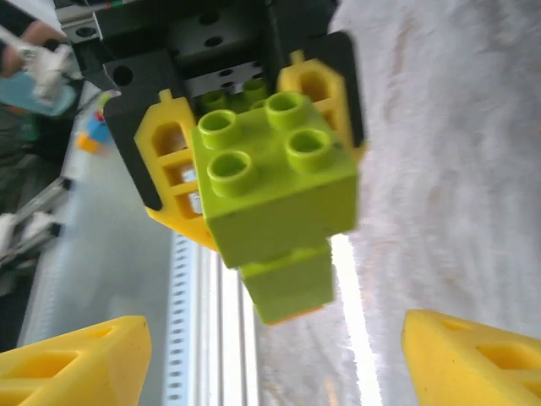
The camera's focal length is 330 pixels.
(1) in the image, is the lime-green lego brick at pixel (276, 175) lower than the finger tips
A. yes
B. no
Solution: B.
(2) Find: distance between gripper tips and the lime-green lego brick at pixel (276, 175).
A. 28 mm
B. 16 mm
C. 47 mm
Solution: C.
